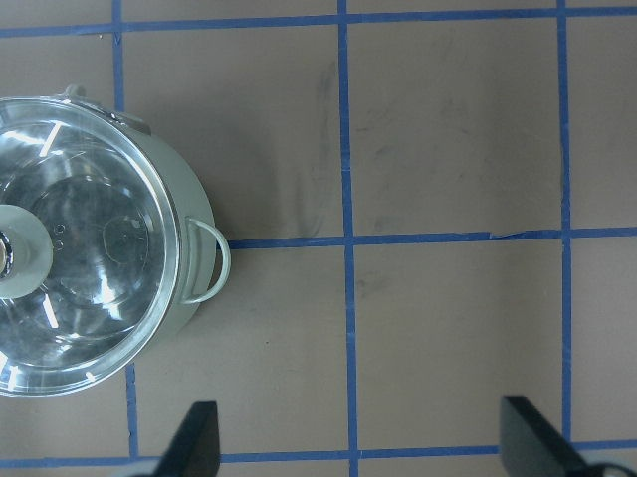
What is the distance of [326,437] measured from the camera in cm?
51.0

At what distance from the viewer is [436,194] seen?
49.8 centimetres

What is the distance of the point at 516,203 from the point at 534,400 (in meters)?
0.22

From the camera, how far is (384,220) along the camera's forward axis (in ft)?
1.64

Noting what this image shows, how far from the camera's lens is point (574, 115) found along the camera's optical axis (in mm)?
494

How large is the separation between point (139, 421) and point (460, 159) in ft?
1.50

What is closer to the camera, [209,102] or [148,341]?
[148,341]

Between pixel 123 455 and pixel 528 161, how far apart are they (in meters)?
0.55

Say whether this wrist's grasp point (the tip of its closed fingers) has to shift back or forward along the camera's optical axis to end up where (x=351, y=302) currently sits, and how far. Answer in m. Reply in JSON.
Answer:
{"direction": "forward", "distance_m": 0.344}

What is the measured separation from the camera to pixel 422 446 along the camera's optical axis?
1.672 ft

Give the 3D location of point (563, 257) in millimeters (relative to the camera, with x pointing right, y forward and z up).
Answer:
(261, 500, -24)

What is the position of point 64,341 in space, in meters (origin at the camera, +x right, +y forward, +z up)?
(-0.243, 0.428, -0.099)

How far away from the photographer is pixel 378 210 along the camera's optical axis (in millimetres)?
499

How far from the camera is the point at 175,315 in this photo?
397mm

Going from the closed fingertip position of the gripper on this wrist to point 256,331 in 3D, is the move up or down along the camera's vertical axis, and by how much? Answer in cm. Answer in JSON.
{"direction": "down", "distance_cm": 4.5}

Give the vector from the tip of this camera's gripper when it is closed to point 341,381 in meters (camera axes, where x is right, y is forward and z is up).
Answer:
(0.008, 0.347, -0.101)

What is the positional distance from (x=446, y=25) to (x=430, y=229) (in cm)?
21.9

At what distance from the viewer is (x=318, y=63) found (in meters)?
0.49

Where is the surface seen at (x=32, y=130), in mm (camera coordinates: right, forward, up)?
(-250, 391, 90)

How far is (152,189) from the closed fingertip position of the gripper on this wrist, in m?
0.28

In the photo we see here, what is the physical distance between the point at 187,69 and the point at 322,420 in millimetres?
411

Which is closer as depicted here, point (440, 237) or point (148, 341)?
point (148, 341)

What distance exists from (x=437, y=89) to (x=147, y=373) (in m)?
0.44

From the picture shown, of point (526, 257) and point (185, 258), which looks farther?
point (526, 257)

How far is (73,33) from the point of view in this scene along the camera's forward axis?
49.1 cm
